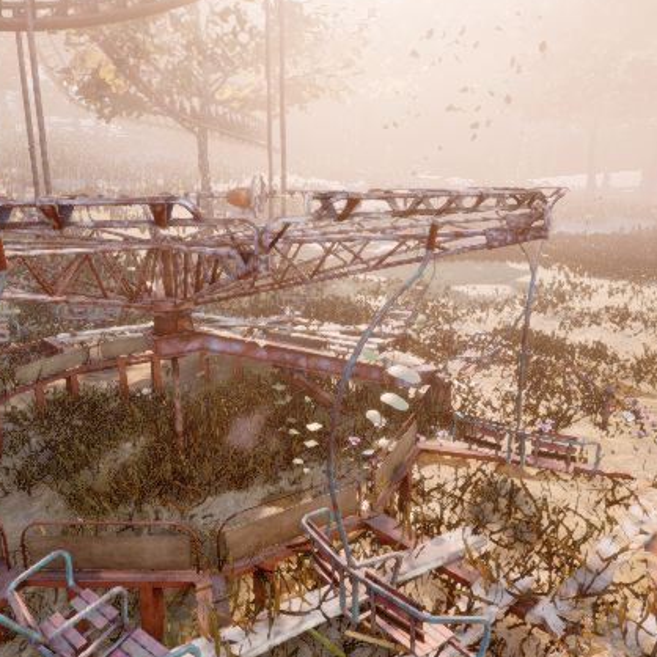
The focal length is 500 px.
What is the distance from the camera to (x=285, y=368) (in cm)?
858

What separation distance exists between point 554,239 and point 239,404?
87.7 feet

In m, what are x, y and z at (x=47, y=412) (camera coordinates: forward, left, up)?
(8.96, 5.25, -1.56)

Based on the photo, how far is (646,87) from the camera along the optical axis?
48.8 meters

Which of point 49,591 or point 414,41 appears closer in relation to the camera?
point 49,591

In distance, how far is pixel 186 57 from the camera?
24.0m

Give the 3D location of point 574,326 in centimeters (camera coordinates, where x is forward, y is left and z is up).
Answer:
(1515, -691, 12)

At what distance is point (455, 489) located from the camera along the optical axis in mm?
7034

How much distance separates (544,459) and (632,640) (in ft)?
5.50

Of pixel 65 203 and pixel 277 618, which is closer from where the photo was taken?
pixel 65 203

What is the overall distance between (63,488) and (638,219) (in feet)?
171

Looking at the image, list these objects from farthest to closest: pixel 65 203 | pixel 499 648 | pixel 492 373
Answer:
pixel 492 373, pixel 499 648, pixel 65 203

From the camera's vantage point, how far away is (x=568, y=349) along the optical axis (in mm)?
12742

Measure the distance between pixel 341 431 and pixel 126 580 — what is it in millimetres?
4853

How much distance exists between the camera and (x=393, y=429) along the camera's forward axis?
8.81 metres

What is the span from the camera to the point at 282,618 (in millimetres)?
4142

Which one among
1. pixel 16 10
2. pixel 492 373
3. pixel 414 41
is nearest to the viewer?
pixel 492 373

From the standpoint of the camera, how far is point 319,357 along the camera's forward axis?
8.68 metres

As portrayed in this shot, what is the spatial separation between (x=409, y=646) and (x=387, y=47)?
60.7 meters

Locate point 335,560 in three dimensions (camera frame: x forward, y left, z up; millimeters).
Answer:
(3411, -24, -1518)

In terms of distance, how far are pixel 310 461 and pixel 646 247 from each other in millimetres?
25720

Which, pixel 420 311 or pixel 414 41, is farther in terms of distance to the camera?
pixel 414 41

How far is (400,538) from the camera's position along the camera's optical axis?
17.1ft
